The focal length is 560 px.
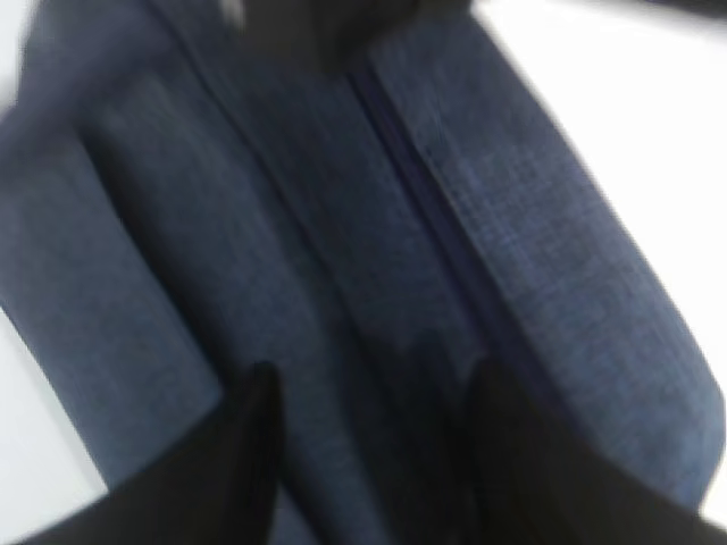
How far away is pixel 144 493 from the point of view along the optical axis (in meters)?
0.072

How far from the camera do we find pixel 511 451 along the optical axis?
88 mm

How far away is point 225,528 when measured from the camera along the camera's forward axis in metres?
0.076

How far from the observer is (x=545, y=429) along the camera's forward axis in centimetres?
8.9

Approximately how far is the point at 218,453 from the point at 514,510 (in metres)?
0.046

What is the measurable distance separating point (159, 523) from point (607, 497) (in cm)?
5.4

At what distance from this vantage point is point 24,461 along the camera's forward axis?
263mm

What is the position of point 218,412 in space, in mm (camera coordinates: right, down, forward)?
(-24, 26, 94)

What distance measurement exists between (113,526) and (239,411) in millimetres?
31

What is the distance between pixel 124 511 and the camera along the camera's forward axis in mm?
67

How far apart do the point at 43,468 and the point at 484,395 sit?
0.817ft

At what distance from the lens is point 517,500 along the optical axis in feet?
0.280

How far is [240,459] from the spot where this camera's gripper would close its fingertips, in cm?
4.2

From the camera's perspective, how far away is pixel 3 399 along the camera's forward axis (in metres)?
0.268

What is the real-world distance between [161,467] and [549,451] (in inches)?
2.18

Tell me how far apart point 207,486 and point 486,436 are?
50mm

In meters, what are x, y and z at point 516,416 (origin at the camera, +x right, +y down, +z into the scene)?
(0.025, 0.027, 0.092)

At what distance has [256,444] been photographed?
93 millimetres

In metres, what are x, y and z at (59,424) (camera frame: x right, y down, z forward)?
(-0.147, 0.082, 0.273)
